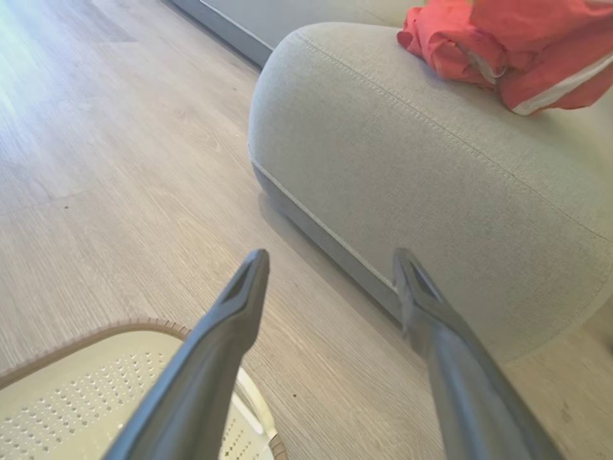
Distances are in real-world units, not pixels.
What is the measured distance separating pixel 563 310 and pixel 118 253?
2.040 ft

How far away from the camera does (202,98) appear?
0.908 m

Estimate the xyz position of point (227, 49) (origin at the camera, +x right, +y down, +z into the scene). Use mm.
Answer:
(-299, -686, 1189)

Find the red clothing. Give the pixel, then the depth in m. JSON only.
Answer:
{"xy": [509, 38], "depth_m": 0.302}

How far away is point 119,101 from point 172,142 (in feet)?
0.644

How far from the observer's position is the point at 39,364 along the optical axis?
269 millimetres

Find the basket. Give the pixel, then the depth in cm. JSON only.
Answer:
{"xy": [62, 395], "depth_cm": 30.2}

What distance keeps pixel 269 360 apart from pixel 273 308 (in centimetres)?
8.5

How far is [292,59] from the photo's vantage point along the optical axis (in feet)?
1.458

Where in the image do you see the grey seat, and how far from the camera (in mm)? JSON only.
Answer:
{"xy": [444, 179], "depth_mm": 346}

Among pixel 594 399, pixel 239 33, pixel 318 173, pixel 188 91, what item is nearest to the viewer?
pixel 318 173

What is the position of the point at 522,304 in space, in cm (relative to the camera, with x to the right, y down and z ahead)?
(24.7, 8.6, 33.4)

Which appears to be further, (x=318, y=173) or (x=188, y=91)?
(x=188, y=91)

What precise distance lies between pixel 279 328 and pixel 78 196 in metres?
0.424

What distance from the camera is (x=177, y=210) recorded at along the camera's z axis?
61.5 centimetres

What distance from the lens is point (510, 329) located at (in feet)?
1.173

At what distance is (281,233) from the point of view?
0.639 metres

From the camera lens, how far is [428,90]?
0.367 m

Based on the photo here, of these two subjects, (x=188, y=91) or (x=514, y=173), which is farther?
(x=188, y=91)

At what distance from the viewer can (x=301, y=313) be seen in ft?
1.743
